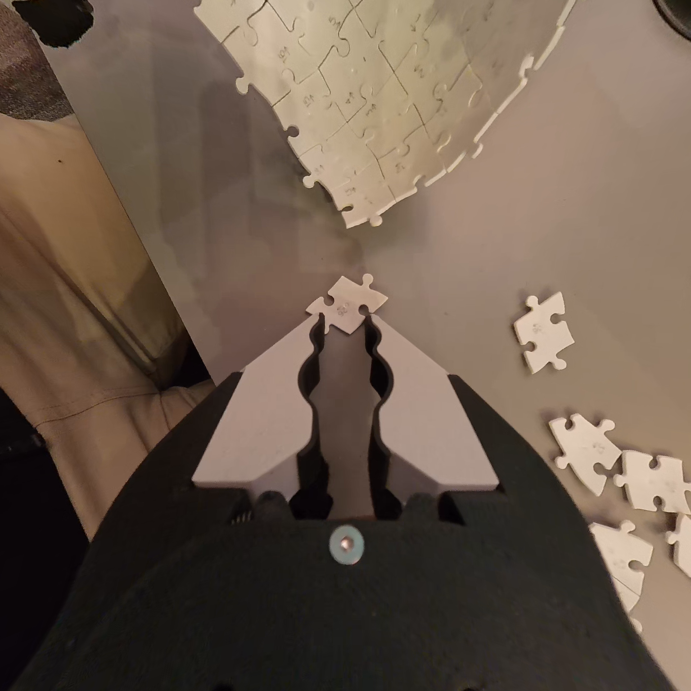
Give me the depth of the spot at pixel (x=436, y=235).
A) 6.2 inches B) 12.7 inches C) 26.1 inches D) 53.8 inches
A
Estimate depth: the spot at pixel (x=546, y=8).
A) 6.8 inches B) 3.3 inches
B
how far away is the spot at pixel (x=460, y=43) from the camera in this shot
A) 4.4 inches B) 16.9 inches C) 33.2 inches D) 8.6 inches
A
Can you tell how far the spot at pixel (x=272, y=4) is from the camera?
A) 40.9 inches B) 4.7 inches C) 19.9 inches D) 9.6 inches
B
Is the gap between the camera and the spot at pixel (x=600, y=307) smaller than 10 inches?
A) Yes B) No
A
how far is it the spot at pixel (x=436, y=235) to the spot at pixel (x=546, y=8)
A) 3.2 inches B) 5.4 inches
A
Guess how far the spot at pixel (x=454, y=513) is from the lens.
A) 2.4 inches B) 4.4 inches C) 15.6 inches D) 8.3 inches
A
